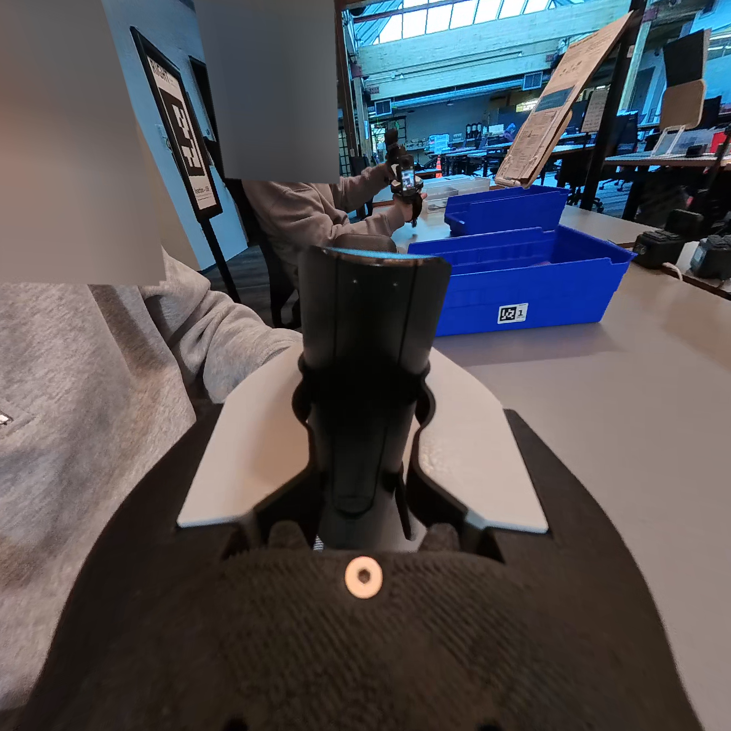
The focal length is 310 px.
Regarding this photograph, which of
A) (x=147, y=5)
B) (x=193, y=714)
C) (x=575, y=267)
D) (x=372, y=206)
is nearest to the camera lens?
(x=193, y=714)

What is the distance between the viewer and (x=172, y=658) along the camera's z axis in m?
0.042

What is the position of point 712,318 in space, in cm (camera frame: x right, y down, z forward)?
(49.1, -6.6, 43.5)

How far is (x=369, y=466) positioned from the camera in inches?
4.94

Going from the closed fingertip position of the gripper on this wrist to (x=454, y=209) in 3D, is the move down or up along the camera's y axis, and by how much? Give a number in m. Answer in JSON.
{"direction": "up", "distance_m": 0.520}

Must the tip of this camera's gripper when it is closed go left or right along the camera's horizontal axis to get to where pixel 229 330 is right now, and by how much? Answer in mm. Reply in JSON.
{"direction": "left", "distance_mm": 167}

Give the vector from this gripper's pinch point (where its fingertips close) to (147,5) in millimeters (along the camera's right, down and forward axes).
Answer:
(-2320, -3829, 3119)

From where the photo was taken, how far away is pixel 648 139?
4.157 meters

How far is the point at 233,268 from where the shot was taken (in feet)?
13.295

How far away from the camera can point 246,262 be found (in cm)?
423.3

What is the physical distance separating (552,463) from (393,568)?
0.049m

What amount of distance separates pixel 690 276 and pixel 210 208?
3.428ft

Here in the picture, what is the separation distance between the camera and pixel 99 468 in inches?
9.85

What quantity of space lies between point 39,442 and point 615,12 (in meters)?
8.302

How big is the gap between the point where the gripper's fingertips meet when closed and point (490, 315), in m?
0.374

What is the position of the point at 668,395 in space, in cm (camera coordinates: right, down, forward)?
(32.7, 3.2, 33.0)

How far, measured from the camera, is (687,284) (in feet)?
1.728

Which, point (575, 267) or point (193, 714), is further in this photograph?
point (575, 267)

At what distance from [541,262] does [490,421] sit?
0.614 m

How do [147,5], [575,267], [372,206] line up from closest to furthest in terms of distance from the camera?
[575,267], [372,206], [147,5]

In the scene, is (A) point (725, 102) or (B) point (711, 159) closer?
(B) point (711, 159)

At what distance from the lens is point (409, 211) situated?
3.381 feet

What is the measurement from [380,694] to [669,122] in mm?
3192

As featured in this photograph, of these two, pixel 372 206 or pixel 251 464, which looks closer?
pixel 251 464

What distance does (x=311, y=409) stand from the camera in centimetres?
12.0

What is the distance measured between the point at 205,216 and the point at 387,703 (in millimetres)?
902

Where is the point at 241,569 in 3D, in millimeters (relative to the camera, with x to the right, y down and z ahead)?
(-21, 34, 51)
